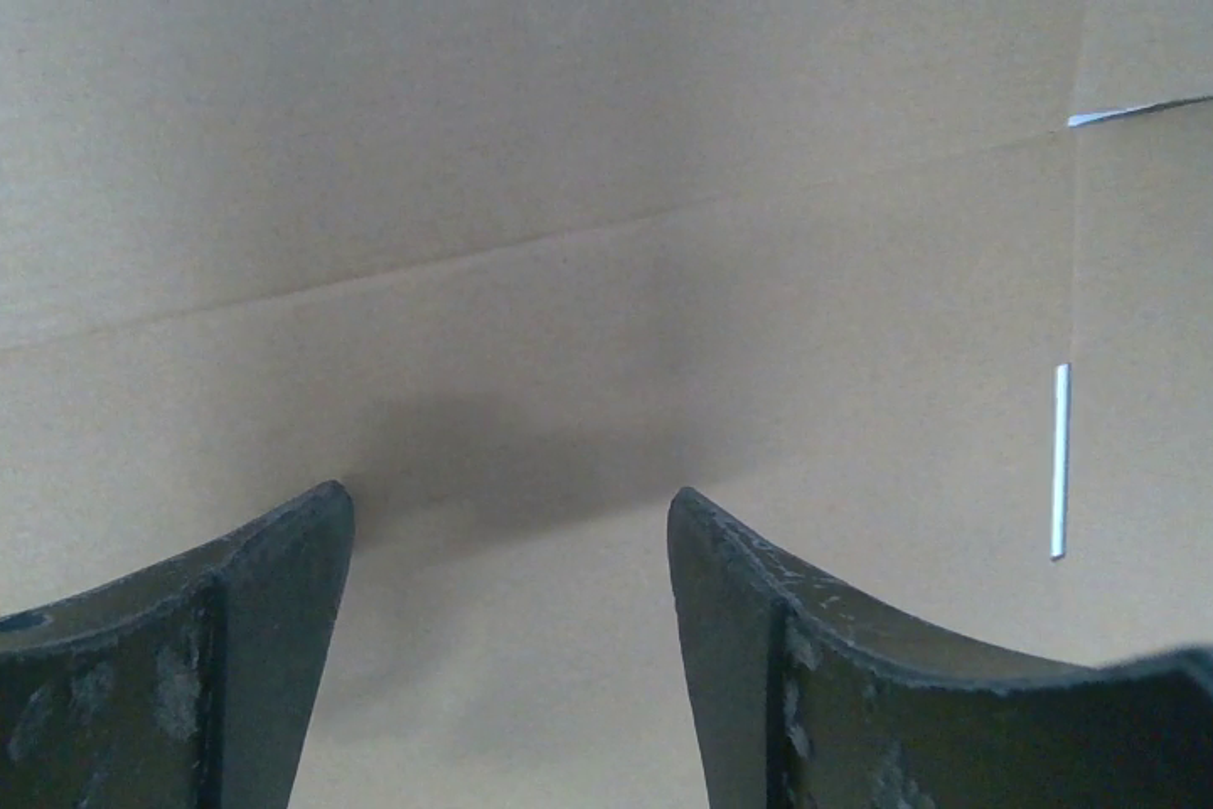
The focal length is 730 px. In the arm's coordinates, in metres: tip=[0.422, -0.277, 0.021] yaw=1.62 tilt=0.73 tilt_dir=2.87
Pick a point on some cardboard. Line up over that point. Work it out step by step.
Cardboard: pixel (1159, 472)
Where the gripper would land: (497, 484)
Gap right in the image ~ 0.193 m
Gap up in the image ~ -0.009 m
Image right, in the arm's axes = (cos(yaw), sin(yaw)) = (cos(1.62), sin(1.62)) = (-0.049, 0.999)
Image up, in the arm's axes = (-sin(yaw), cos(yaw)) = (-0.999, -0.049)
Move = gap right * image right + gap up * image up = 0.193 * (-0.049, 0.999) + (-0.009) * (-0.999, -0.049) = (0.000, 0.193) m
Goal = tip + move = (0.422, -0.277) + (0.000, 0.193) = (0.422, -0.084) m
Length of the move = sqrt(0.000**2 + 0.193**2) = 0.193 m
Lined up to begin with (within 0.02 m)? 0.193 >= 0.02, so no
